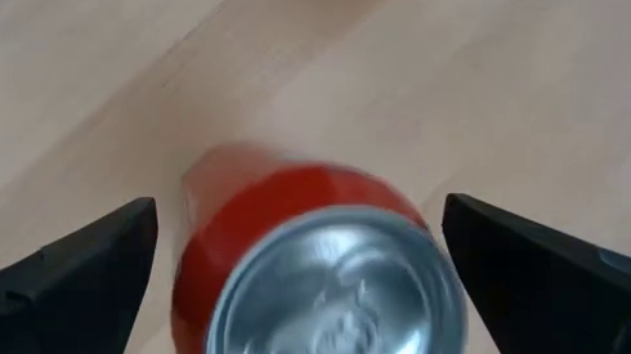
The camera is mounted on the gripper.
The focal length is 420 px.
Q: State whether the red can near (241, 206) appears left or right of the gripper.
A: left
Q: Compute the left/right, up/down and forward/back components of the move to the silver can near (341, 309), in the hand frame. Answer in cm. No need to be exact. Just the number. Positive means right and down and forward.
A: (+1, +0, -3)
Q: Point the gripper at the red can near (241, 206): going by the camera picture, up or down?
A: up
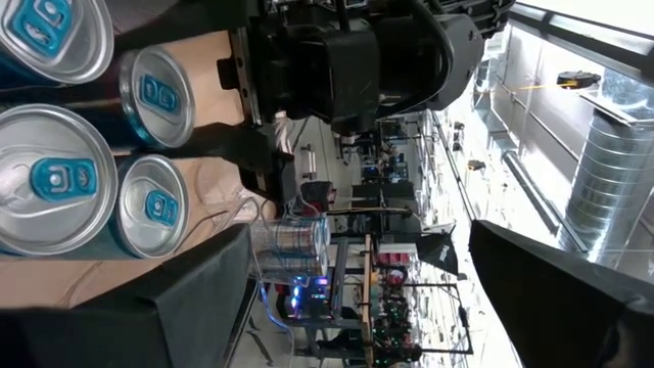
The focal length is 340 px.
Q: State whether the silver soda can near (137, 103) appears left or right of the gripper.
A: left
Q: Point the gripper at the silver soda can near (137, 103): going by the camera picture, up or down?
A: up
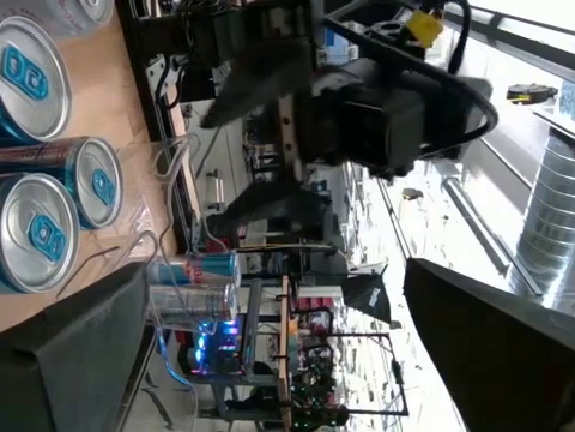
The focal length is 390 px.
Q: State whether the blue-tabbed soda can near (28, 265) appears left or right of the gripper.
A: left
Q: Point the gripper at the silver soda can near (71, 18): going by the camera picture, up or down?
A: up
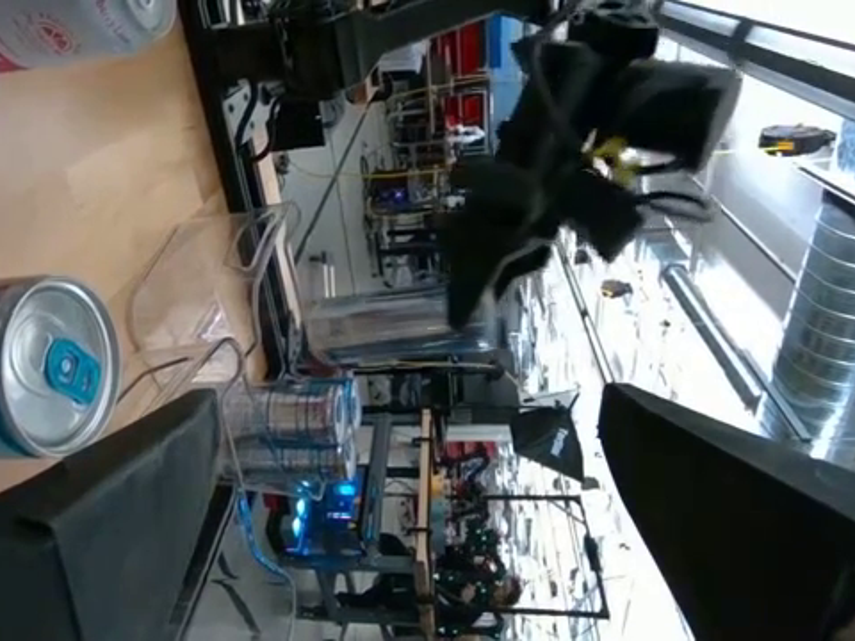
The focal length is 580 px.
Q: State whether the soda can near (48, 32) appears left or right of the gripper.
A: left
Q: Point the gripper at the soda can near (48, 32): going by the camera picture, up or down?
A: up
